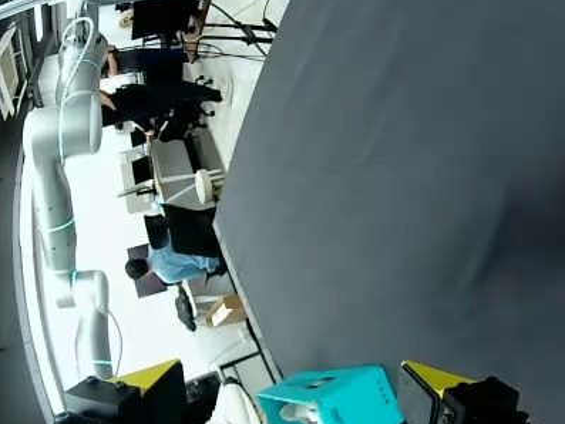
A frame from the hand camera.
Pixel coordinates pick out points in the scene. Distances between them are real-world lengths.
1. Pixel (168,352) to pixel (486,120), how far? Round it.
3.4 m
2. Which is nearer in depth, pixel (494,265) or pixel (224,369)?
Pixel (494,265)
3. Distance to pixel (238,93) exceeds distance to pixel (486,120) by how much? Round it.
2.4 m
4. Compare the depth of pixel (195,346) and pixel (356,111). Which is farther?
Pixel (195,346)
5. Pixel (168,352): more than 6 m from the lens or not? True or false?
False
